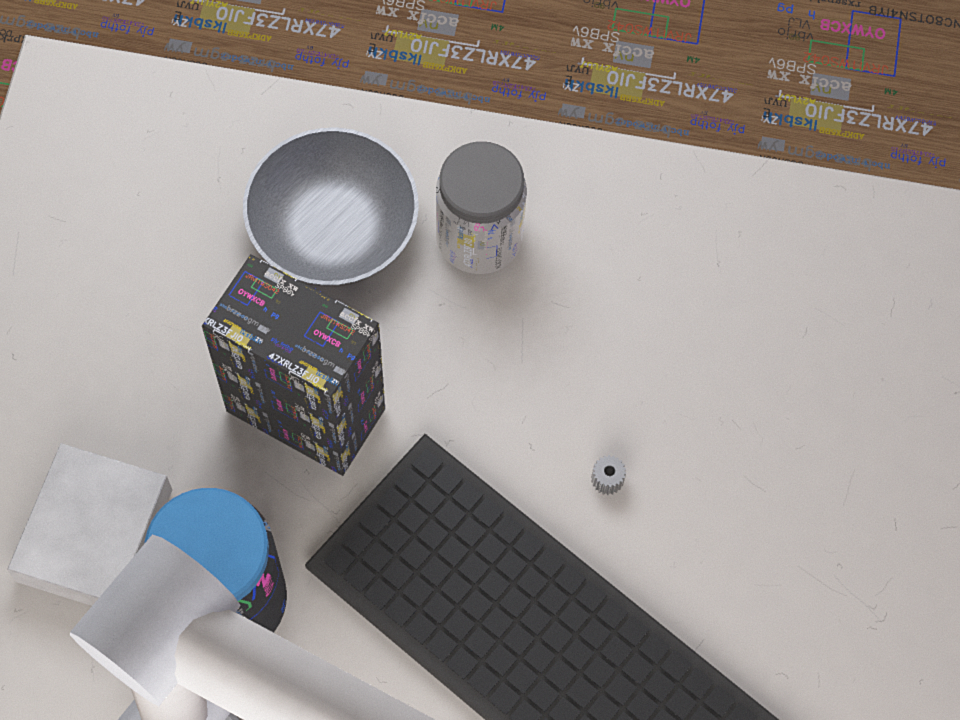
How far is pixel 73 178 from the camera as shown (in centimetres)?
148.7

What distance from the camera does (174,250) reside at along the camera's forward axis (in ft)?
4.809

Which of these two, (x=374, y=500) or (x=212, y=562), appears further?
(x=374, y=500)

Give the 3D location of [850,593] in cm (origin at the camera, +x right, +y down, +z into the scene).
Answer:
(26.5, 16.7, 137.5)

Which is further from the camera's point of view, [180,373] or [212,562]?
[180,373]

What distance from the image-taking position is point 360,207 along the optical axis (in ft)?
4.849

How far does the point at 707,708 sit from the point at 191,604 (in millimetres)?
571

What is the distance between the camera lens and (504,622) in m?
1.344

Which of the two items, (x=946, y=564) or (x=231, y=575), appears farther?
(x=946, y=564)

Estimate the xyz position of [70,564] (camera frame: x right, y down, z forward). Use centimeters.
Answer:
(-28.4, 14.2, 133.7)

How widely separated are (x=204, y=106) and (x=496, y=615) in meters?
0.472

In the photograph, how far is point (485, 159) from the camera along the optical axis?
1.388 meters

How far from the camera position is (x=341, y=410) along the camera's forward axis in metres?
1.294

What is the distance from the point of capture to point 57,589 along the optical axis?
1.344 m

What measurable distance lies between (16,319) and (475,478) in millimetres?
367

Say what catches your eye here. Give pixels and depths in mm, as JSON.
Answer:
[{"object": "gear", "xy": [610, 469], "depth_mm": 1394}]

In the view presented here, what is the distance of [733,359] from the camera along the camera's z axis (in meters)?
1.441

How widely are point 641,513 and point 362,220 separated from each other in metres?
0.311
